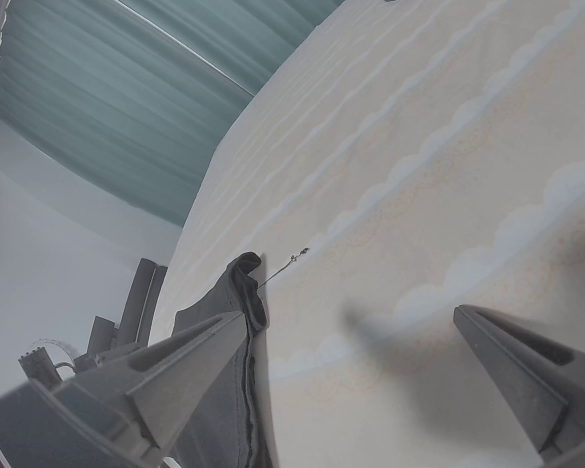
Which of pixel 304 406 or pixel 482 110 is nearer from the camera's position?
pixel 482 110

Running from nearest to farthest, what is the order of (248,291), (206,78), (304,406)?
(304,406) < (248,291) < (206,78)

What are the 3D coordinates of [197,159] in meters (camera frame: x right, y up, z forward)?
(-0.796, 0.580, 1.815)

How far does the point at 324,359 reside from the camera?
0.415 ft

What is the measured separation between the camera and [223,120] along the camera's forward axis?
1.540 meters

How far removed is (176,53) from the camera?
1.154m

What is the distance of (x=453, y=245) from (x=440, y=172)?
1.71 inches

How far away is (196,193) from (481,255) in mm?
2282

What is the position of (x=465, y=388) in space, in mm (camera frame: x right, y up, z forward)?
(61, -62, 64)

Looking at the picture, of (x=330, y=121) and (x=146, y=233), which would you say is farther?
(x=146, y=233)

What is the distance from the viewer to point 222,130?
1.600m

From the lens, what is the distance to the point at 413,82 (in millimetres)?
145

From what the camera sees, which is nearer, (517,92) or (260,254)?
(517,92)

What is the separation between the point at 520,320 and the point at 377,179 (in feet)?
0.378

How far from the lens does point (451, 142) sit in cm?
10.3

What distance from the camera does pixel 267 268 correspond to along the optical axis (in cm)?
22.0

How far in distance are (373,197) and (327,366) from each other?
0.107 metres

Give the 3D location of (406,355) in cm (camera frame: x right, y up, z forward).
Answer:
(4.7, -5.6, 8.9)

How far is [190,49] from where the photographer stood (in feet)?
3.739

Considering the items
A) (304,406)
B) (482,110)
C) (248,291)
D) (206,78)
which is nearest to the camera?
(482,110)

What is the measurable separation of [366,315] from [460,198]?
76 mm

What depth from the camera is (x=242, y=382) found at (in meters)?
0.165

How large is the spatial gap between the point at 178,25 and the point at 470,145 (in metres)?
1.705
